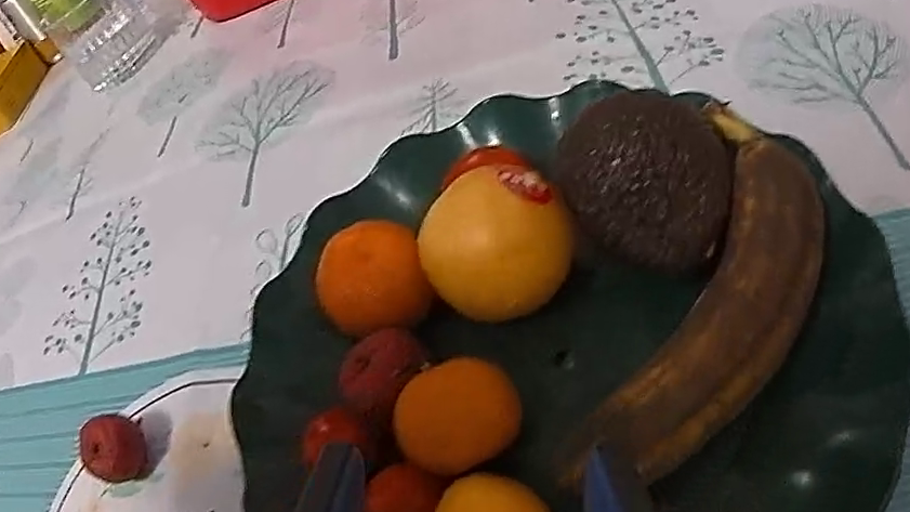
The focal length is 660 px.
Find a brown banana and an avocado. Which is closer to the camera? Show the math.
Brown banana: pixel (730, 343), depth ≈ 18.5 cm
Avocado: pixel (637, 191), depth ≈ 20.7 cm
Depths: 18.5 < 20.7
Answer: brown banana
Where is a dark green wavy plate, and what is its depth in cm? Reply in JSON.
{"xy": [848, 463], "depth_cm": 16.4}
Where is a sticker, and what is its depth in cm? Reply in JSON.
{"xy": [525, 185], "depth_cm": 22.1}
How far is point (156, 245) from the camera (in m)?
0.35
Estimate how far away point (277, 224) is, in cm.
32.6
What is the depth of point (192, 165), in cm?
38.2
